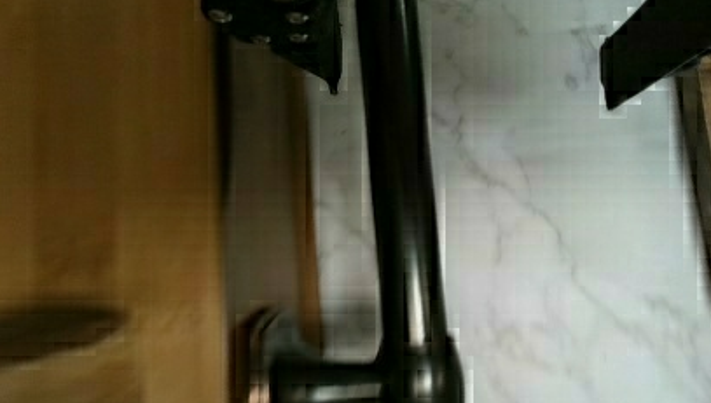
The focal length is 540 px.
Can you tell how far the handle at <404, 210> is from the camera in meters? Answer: 0.173 metres
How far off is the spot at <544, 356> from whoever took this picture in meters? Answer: 0.241 metres
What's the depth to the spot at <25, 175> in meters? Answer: 0.142 metres
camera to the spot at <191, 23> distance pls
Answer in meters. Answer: 0.141 metres
